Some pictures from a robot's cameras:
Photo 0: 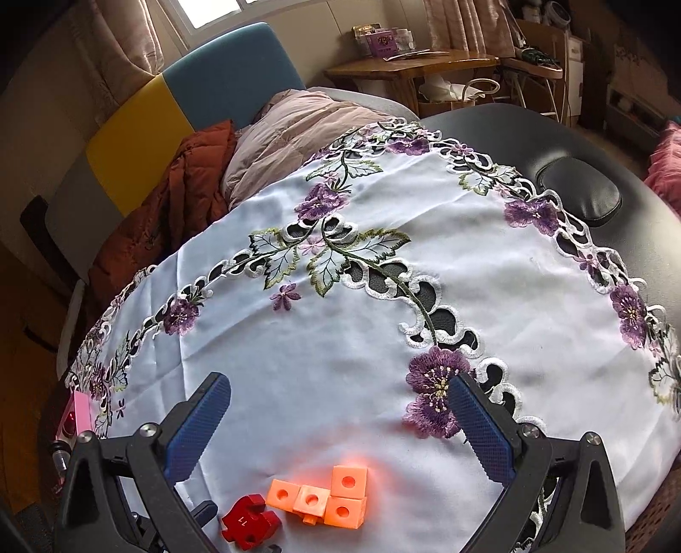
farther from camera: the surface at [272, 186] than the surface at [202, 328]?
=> Yes
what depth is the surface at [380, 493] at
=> 12.6 cm
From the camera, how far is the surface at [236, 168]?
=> 46.9 cm
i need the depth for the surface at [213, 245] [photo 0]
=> 31.2 cm
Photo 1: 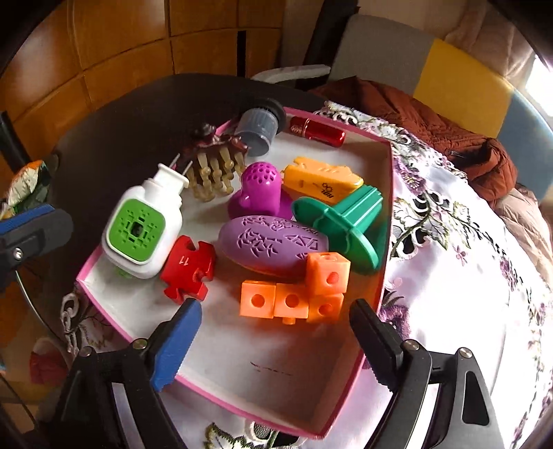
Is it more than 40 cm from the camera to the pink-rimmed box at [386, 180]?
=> No
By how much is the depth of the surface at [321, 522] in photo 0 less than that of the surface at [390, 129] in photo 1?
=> 16.4 cm
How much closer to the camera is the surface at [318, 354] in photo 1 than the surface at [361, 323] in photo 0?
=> 7.4 cm
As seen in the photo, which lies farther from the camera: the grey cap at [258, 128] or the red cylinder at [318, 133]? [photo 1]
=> The red cylinder
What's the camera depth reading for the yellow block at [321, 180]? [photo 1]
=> 16.9 cm
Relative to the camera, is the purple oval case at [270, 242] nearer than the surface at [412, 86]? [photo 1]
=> Yes
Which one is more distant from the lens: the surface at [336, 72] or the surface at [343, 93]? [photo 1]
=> The surface at [336, 72]
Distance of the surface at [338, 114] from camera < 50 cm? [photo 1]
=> Yes
